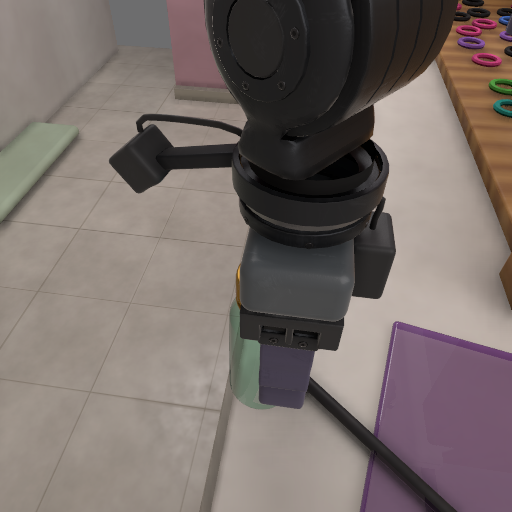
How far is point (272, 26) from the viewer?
12.8cm

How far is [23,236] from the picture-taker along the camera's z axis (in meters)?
1.543

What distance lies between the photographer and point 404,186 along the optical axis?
52.1 cm

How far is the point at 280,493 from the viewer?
278 mm

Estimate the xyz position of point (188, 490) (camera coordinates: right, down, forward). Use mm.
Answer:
(-148, 515, 961)

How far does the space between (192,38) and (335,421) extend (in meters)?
2.214

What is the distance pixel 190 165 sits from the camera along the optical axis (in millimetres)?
213

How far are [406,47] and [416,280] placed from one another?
1.010 ft

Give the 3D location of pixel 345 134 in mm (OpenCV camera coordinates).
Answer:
(37, -50, 180)

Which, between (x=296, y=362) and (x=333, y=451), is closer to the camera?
(x=296, y=362)

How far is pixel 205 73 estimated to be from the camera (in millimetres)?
2257

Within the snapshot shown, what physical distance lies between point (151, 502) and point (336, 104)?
1.023 metres

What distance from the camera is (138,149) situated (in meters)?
0.212

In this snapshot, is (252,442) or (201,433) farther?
(201,433)

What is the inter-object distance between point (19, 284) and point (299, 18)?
148.1 centimetres

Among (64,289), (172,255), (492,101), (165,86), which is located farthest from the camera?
(165,86)

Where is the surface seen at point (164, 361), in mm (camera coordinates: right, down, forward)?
(-249, 288, 1192)

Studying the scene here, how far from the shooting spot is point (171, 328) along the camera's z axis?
127.0 cm

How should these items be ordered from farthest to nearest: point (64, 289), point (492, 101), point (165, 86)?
point (165, 86)
point (64, 289)
point (492, 101)

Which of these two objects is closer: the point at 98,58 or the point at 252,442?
the point at 252,442

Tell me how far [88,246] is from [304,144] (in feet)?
4.838

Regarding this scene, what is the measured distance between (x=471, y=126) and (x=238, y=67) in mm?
548

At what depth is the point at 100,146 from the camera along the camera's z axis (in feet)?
6.506
